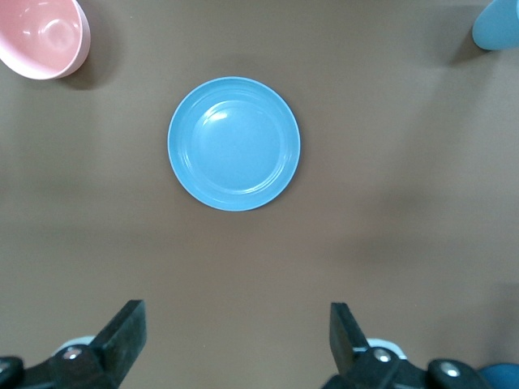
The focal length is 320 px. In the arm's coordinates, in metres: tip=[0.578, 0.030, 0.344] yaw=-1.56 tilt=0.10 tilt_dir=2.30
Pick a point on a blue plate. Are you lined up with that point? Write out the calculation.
Blue plate: pixel (233, 143)
Spot straight below the gripper: (268, 196)
Gap right in the image ≈ -0.052 m
Gap up in the image ≈ 0.080 m
Image right, in the arm's axes = (cos(yaw), sin(yaw)) = (cos(-1.56), sin(-1.56)) = (0.011, -1.000)
Image up, in the arm's axes = (-sin(yaw), cos(yaw)) = (1.000, 0.011)
Move = gap right × image right + gap up × image up = -0.052 × (0.011, -1.000) + 0.080 × (1.000, 0.011) = (0.079, 0.053) m
Goal = tip + move = (0.578, 0.030) + (0.079, 0.053) = (0.657, 0.083) m
Distance to move = √(0.079² + 0.053²) = 0.095 m
Lined up (within 0.02 m)? 0.095 ≥ 0.02, so no
